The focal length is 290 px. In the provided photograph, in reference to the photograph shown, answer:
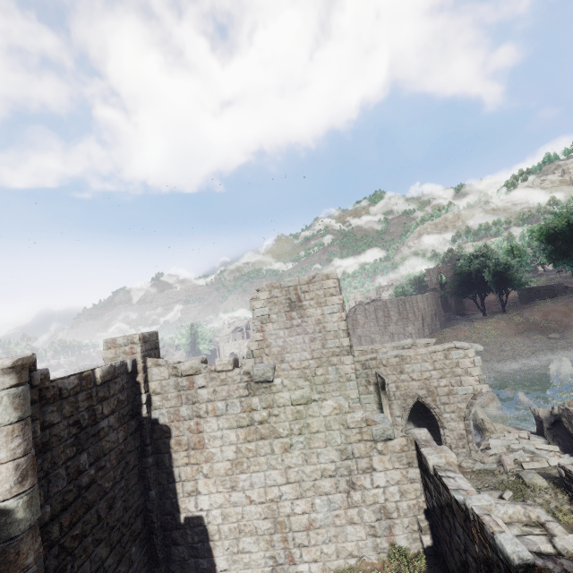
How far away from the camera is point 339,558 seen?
29.2ft

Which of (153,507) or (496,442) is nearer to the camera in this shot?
(153,507)

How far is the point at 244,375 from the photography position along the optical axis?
963cm

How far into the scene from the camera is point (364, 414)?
9273 mm

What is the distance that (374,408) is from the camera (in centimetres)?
1455

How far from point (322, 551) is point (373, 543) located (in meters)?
1.61

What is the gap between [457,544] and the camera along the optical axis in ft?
23.1

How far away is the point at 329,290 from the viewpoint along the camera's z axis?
561 inches

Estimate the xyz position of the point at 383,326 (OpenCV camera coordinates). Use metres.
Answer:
(13.87, 5.69, 40.91)

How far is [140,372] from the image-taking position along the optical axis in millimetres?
9625

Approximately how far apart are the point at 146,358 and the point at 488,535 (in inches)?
388

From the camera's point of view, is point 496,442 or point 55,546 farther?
point 496,442

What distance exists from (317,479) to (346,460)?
3.59 feet

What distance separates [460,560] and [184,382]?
887 cm

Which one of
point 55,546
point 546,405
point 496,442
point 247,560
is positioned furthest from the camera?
point 546,405

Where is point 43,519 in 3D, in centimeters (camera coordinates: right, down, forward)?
(-475, 456, 560)

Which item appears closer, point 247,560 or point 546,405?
point 247,560

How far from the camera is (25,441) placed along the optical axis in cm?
528

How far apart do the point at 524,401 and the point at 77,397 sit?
3009cm

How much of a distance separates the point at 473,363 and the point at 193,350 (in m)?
71.6

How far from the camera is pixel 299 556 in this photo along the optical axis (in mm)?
8984

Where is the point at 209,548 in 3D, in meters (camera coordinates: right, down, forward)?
(-2.48, 8.39, 9.18)

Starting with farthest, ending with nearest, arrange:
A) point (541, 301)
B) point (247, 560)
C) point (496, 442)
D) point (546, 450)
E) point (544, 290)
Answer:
point (544, 290) > point (541, 301) > point (496, 442) > point (546, 450) > point (247, 560)
